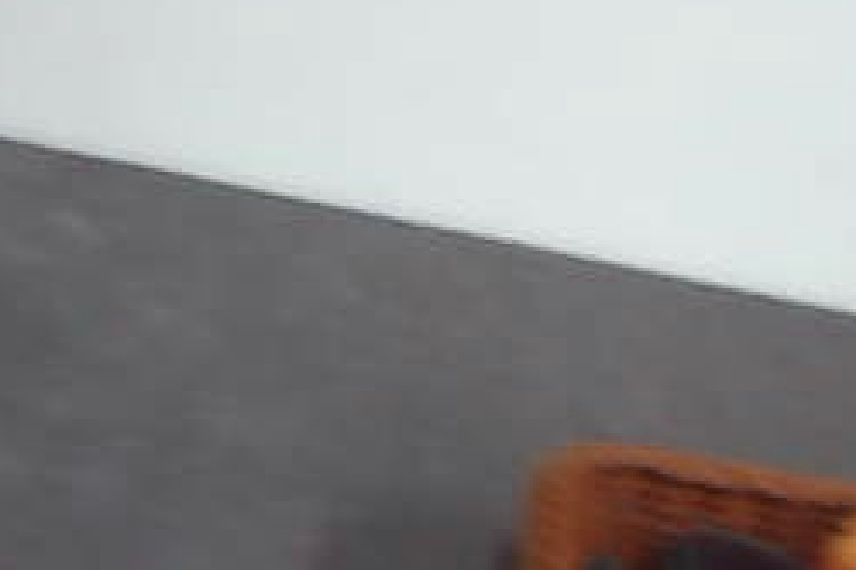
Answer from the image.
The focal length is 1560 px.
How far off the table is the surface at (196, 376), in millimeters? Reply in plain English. It's 0 mm up.
